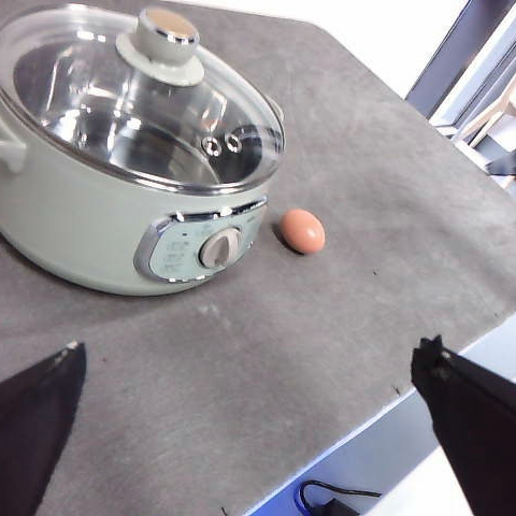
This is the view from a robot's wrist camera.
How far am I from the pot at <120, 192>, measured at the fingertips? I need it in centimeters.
22.3 cm.

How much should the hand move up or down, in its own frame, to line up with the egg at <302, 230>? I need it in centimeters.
Down 9.1 cm.

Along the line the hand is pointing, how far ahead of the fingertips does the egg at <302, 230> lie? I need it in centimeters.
41.0 cm.

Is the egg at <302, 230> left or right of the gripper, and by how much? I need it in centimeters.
Right 5.7 cm.

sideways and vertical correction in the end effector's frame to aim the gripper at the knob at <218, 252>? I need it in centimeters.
Left 2.7 cm; down 6.1 cm.

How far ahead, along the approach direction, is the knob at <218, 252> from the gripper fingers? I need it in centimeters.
25.6 cm.

